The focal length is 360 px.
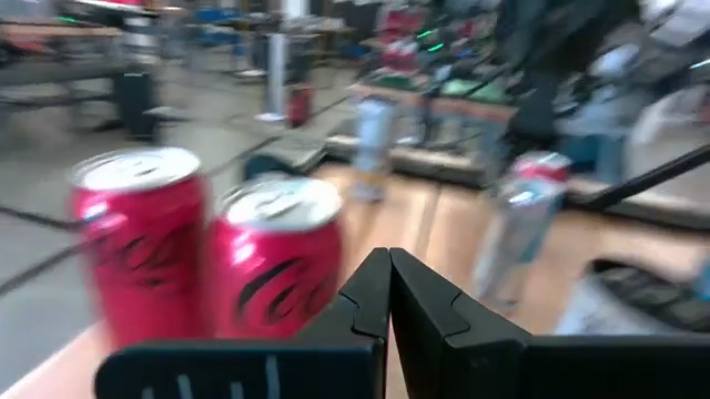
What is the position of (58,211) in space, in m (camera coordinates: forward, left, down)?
(2.002, 1.684, 0.047)

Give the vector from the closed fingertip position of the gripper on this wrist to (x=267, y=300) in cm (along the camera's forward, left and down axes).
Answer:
(4.1, 4.8, 2.2)

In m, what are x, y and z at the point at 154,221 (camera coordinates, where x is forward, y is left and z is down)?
(0.172, 0.097, 0.009)

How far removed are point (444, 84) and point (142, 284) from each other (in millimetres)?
1835

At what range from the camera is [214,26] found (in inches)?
201.73

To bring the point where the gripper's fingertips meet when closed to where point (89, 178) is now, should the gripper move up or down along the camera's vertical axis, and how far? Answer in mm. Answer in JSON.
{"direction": "up", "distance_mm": 30}

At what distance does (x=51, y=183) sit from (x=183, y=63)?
11.826 feet

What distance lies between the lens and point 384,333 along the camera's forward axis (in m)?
0.060

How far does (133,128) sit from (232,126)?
0.918m

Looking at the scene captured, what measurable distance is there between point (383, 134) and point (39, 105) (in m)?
3.684

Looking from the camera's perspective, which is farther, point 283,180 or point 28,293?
point 28,293

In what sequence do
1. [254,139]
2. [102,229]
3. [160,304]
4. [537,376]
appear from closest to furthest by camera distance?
1. [537,376]
2. [102,229]
3. [160,304]
4. [254,139]

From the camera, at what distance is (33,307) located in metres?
1.375

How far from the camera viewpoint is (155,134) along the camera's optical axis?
314.1 centimetres

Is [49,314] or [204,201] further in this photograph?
[49,314]

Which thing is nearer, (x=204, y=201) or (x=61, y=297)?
(x=204, y=201)

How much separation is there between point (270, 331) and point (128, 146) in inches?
133.76

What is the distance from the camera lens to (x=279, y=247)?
0.474 ft

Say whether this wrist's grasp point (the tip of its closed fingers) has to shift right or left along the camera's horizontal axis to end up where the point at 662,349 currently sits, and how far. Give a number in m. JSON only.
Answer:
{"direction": "right", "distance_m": 0.020}

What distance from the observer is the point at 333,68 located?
666.3 cm

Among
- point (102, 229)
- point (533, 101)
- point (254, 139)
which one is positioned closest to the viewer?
point (102, 229)

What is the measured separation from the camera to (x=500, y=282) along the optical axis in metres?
0.352

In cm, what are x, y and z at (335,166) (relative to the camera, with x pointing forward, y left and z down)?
(68.7, 4.1, -6.9)

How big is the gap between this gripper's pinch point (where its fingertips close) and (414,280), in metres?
0.028

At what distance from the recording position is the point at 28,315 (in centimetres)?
134.0

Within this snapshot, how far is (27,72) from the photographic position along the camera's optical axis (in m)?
2.593
